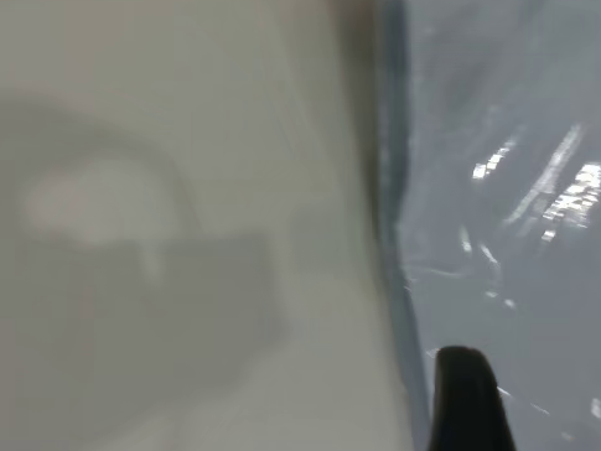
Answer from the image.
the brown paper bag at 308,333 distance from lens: Not in view.
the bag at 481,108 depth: 29.6 centimetres.
